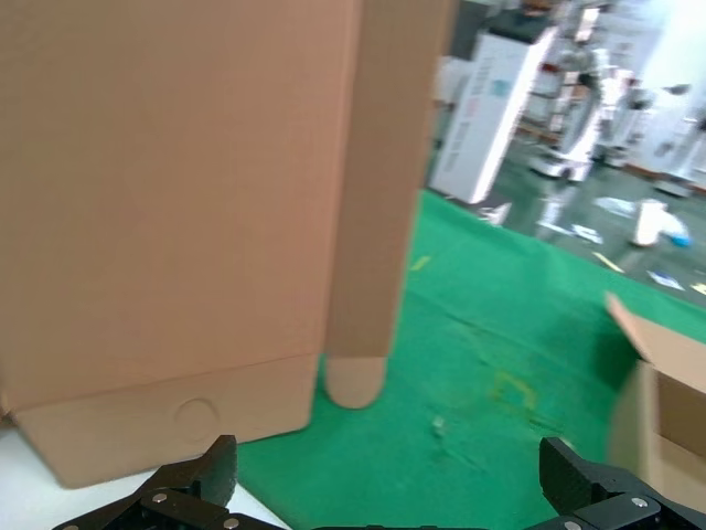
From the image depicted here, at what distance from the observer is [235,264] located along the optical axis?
21.7 centimetres

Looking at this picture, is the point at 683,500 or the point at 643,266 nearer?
the point at 683,500

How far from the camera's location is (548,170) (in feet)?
14.201

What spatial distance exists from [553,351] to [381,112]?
0.307 meters

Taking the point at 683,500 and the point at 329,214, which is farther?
the point at 683,500

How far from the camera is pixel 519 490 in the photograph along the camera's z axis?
269 mm

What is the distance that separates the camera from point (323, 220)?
23.4 cm

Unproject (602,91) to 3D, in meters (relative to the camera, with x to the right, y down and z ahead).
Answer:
(2.266, -1.617, 3.917)

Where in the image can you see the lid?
(178, 198)

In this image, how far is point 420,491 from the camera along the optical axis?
0.253 metres

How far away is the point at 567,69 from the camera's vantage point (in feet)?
9.892

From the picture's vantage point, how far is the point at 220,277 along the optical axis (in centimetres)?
21.5

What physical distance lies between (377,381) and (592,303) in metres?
0.355

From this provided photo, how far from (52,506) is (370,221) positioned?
0.211 m

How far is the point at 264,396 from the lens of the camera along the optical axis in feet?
0.860

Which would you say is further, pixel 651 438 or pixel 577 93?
pixel 577 93

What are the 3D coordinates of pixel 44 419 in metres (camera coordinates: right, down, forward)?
(-0.146, 0.071, 0.200)

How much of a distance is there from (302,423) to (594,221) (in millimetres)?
3844
